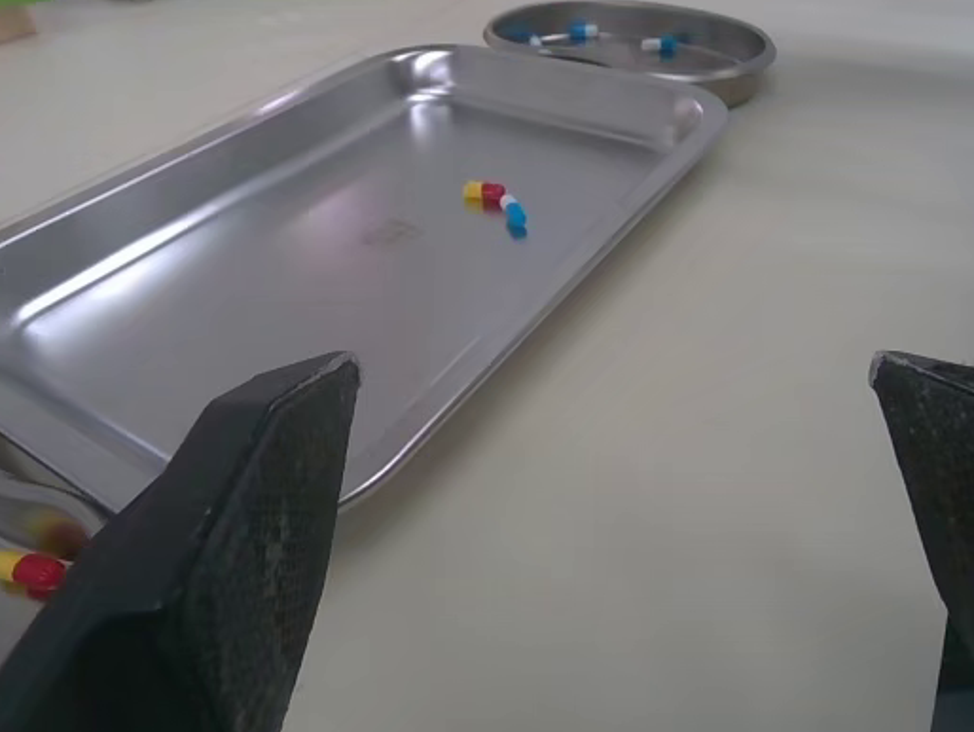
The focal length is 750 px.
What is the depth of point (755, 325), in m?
0.250
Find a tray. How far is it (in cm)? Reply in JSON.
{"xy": [309, 228], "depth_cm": 31.3}
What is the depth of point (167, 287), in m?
0.282
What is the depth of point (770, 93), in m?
0.406
